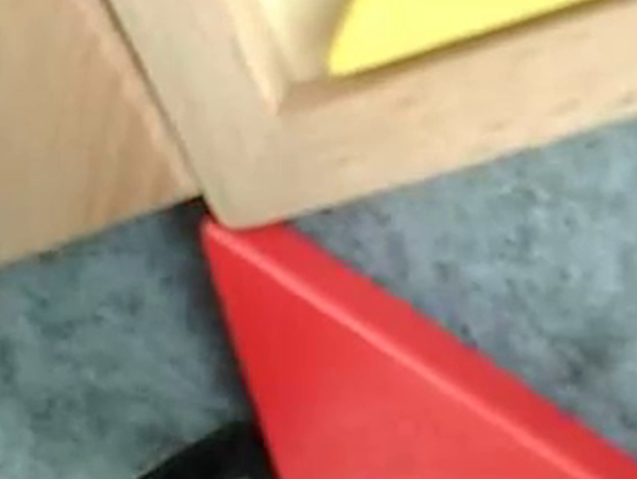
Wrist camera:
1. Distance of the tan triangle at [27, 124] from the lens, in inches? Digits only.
4
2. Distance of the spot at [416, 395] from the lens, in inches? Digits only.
4
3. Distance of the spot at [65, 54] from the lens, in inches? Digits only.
3
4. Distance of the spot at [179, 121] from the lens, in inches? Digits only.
3
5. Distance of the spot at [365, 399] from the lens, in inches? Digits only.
4
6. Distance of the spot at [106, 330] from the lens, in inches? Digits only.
4
